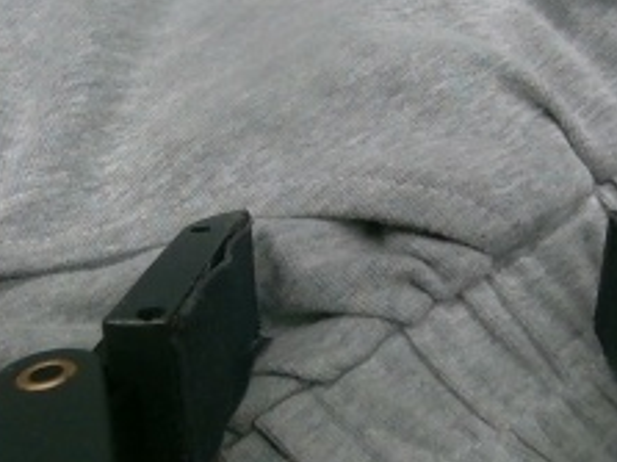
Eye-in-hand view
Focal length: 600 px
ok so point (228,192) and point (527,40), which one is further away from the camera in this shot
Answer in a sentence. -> Checking point (228,192) against point (527,40), the farther from the camera turns out to be point (527,40).
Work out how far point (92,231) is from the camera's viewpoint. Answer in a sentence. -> In camera coordinates, point (92,231) has a depth of 4.4 in.
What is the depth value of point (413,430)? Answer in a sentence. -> The range from the camera to point (413,430) is 3.7 in.
